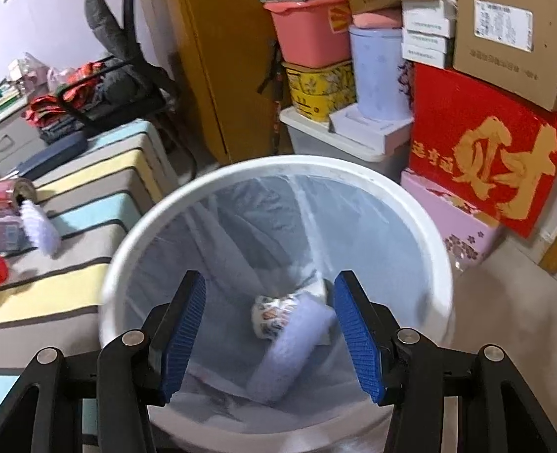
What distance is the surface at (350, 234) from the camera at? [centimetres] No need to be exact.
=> 27
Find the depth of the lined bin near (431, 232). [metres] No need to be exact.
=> 0.18
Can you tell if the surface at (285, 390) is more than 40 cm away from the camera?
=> No
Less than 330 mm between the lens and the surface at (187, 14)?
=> No
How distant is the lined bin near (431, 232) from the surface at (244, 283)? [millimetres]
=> 209
